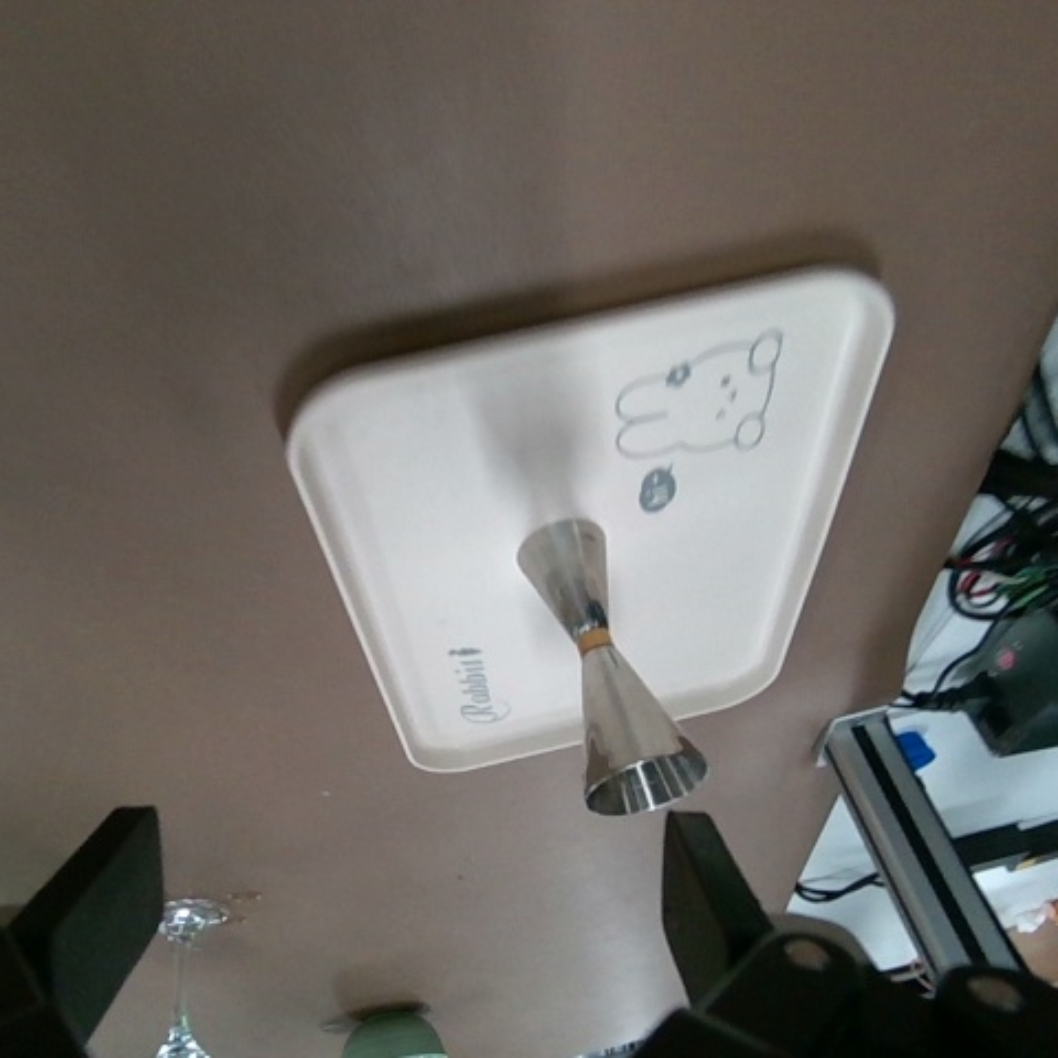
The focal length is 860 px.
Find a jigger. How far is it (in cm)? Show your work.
Pixel: (602, 684)
Endpoints: (571, 518), (653, 809)
Apparent size = sqrt((653 - 571)^2 + (809 - 518)^2) = 302 px
Actual size ≈ 12.5 cm
Distance from the camera = focal length * actual size / apparent size = 860 * 12.5 / 302 = 35.6 cm
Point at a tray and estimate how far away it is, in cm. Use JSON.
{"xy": [415, 486], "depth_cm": 33.3}
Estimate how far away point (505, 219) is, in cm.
25.7
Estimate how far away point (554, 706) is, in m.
0.498
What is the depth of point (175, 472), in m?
0.309
